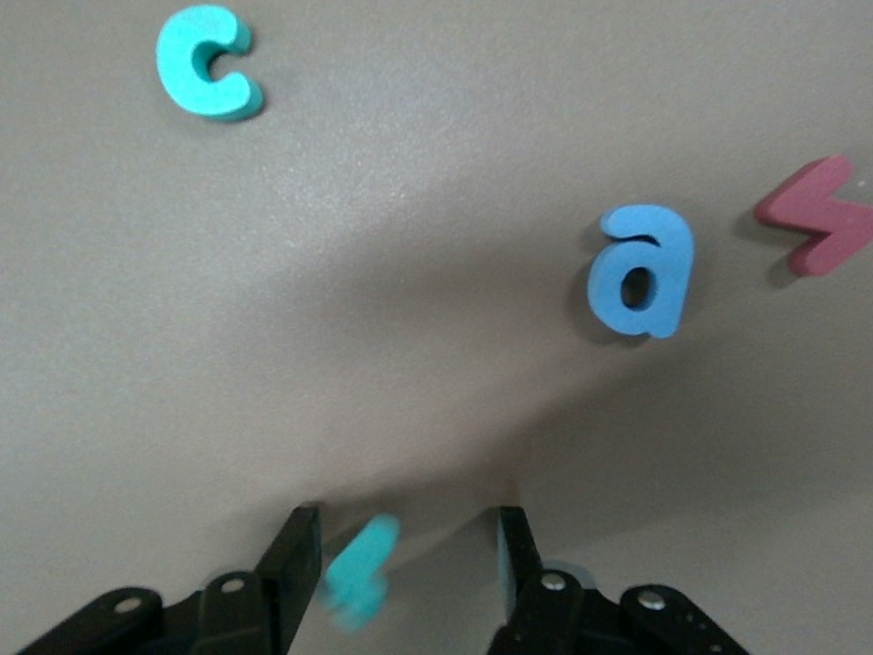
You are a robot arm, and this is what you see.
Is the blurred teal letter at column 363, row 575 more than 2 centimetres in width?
yes
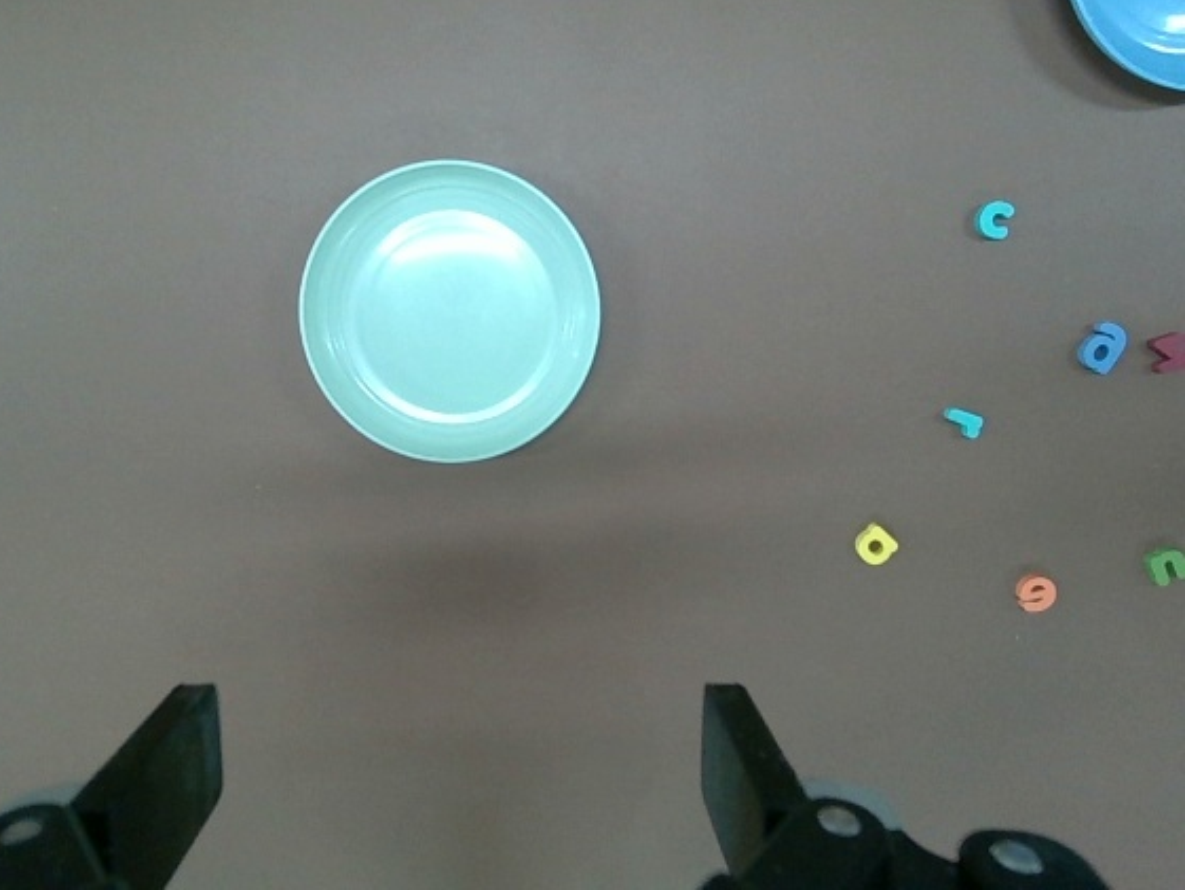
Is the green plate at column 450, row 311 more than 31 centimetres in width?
no
